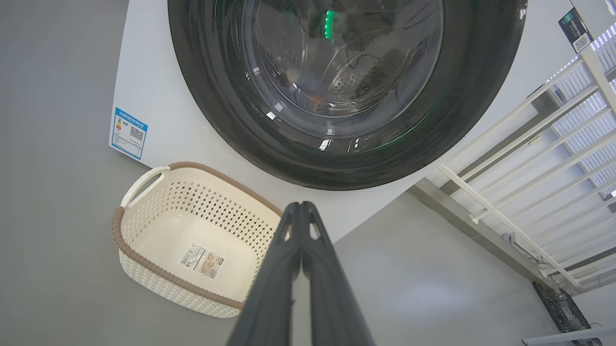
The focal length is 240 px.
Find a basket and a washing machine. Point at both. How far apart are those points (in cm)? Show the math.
Basket: at (193, 228), depth: about 51.0 cm
Washing machine: at (317, 95), depth: about 40.4 cm
Difference across the image: about 37.0 cm
Depth difference = 51.0 - 40.4 = 10.6 cm
Distance = sqrt(difference across the image^2 + depth difference^2) = sqrt(37.0^2 + 10.6^2) = 38.5 cm
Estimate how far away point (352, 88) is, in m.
0.386
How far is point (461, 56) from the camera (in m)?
0.306
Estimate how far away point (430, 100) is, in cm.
34.8
